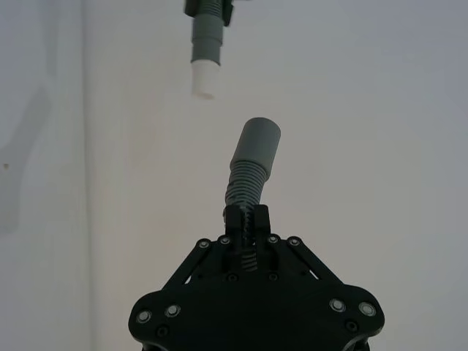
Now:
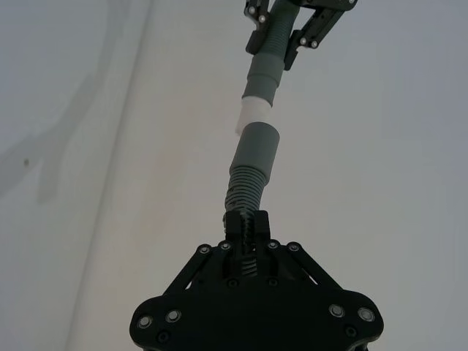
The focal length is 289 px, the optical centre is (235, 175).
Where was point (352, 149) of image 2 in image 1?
[310, 86]
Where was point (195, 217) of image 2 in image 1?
[179, 187]
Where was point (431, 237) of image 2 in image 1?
[397, 151]
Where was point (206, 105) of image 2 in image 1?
[161, 77]
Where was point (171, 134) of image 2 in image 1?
[135, 115]
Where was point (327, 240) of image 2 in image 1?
[305, 176]
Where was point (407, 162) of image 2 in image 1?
[365, 86]
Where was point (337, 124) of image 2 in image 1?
[292, 65]
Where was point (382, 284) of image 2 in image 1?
[362, 203]
